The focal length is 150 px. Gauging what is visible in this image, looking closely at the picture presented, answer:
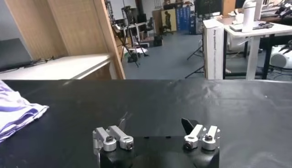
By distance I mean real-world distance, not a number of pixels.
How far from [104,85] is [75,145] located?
0.339 m

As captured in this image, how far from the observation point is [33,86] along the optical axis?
2.720 feet

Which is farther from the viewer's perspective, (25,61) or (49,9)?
(49,9)

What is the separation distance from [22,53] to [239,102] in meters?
1.793

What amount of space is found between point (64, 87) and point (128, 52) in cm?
368.0

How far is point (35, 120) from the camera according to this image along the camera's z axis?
1.620 feet

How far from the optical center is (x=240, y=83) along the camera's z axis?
47.7 cm

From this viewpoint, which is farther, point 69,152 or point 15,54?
point 15,54

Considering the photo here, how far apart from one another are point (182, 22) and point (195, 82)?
6.714m

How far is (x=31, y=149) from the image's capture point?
0.373 metres

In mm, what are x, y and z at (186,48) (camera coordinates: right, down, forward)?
(1102, -1045, 4159)

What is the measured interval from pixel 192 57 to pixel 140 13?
3.871m

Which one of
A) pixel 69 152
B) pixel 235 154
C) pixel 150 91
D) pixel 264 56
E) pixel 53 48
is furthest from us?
pixel 264 56

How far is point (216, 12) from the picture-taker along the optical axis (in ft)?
5.846

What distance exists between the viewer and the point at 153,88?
0.551 metres

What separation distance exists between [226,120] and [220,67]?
93.2cm

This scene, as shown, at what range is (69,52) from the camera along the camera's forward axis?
5.618 ft

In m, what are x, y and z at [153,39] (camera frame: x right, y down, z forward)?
(0.227, -1.648, 5.336)

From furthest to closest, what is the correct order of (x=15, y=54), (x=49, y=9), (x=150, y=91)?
(x=49, y=9)
(x=15, y=54)
(x=150, y=91)

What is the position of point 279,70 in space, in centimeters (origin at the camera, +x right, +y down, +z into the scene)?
(189.9, -21.8, 211.6)

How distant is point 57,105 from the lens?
1.857 feet

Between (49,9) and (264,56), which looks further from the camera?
(264,56)

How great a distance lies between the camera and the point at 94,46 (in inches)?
64.02
